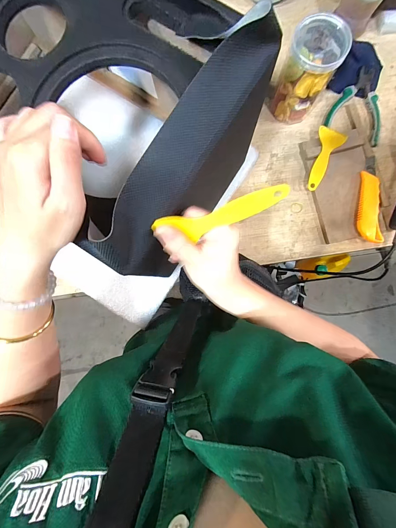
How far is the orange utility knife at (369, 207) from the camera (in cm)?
49.5
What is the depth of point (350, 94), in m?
0.51
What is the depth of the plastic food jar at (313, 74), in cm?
45.1
